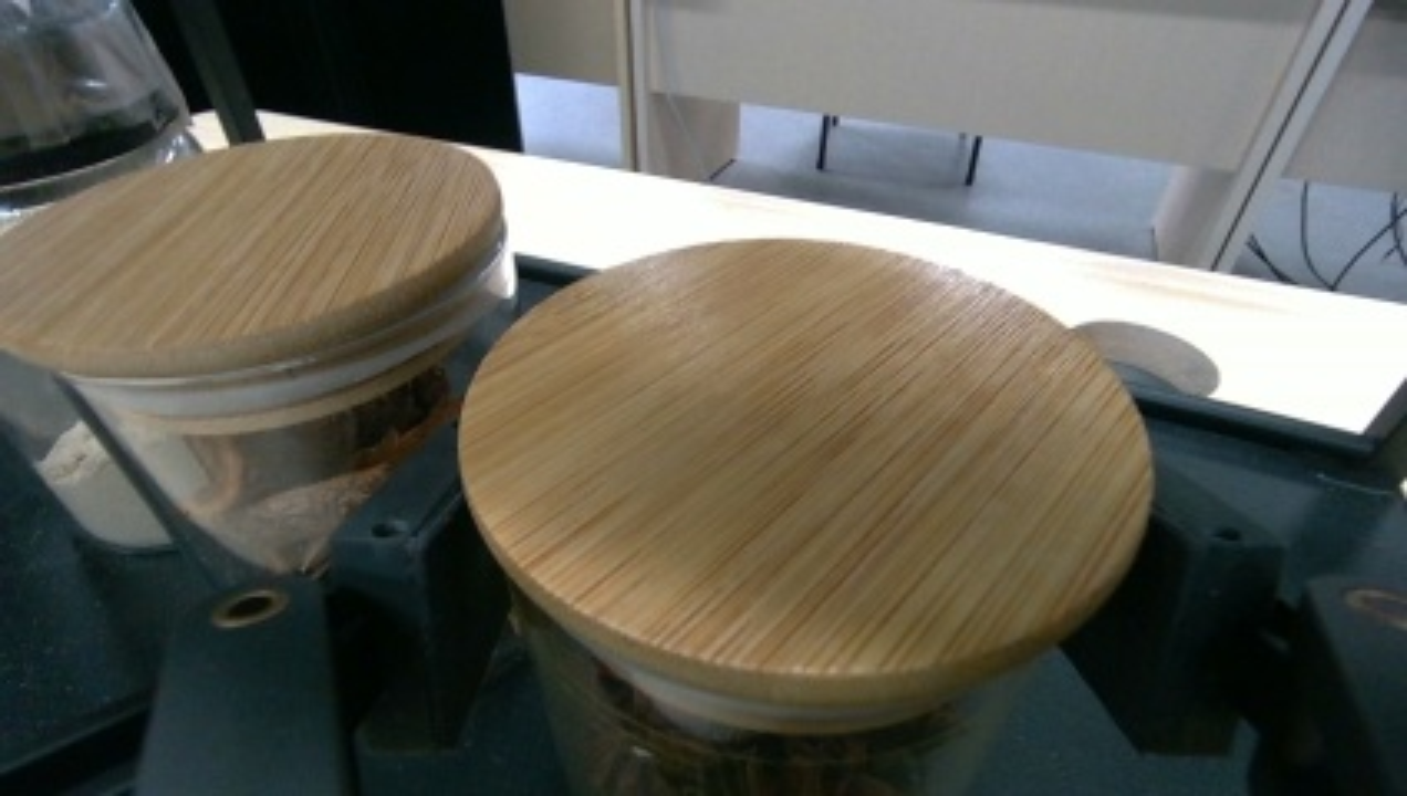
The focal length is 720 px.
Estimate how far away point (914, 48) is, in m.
1.339
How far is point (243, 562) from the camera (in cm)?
10.7
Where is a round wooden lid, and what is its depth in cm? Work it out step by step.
Pixel: (804, 449)
Opposite edges: (462, 475), (1149, 475)
Size in pixels = 1149 − 462 = 687 px
Real size ≈ 5.3 cm
Distance from the camera = focal length × real size ÷ size in pixels = 720 × 5.3 ÷ 687 = 5.6 cm
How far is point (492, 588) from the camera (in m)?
0.076
